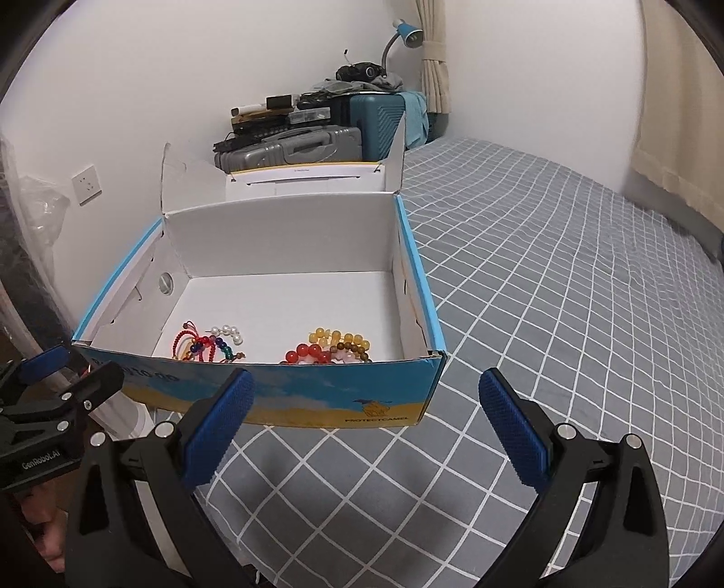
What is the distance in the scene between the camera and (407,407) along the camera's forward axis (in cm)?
20.3

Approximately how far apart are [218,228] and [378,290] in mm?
237

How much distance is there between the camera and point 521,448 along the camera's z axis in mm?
66

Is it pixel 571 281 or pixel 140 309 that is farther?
pixel 571 281

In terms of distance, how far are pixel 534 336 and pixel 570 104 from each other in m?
1.035

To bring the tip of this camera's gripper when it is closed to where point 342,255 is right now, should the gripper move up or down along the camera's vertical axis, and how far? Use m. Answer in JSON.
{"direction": "up", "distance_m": 0.090}

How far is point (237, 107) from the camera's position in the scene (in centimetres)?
62.9

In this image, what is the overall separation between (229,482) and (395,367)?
19.0 centimetres

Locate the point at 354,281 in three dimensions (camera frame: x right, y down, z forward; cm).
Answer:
(-2.1, -1.8, 38.0)

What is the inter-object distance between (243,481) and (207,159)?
0.908 meters

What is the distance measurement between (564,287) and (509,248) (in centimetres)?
13.4

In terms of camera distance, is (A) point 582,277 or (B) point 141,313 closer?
(B) point 141,313

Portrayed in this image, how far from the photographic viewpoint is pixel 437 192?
0.682 metres

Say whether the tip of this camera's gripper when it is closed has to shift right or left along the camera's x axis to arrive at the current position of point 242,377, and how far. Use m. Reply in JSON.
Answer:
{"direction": "left", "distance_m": 0.051}

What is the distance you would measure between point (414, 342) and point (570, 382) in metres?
0.206

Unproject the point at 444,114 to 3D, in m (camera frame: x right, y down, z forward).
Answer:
(0.349, -0.838, 1.067)

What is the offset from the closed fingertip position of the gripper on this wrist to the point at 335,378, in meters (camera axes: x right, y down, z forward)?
(-0.022, 0.015, 0.035)

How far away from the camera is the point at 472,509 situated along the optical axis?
0.167m

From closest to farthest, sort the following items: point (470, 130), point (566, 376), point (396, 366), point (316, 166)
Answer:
point (396, 366)
point (566, 376)
point (316, 166)
point (470, 130)

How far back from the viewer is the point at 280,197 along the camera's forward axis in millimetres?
317

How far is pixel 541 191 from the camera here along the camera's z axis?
72.0 centimetres

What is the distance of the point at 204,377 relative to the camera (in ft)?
0.534

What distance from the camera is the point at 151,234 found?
0.937 feet

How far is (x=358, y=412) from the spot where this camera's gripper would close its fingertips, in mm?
94

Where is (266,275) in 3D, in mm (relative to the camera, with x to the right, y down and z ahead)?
(-152, -28, 392)

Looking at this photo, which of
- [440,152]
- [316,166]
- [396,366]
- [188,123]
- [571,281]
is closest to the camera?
[396,366]

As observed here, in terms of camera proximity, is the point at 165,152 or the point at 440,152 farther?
the point at 440,152
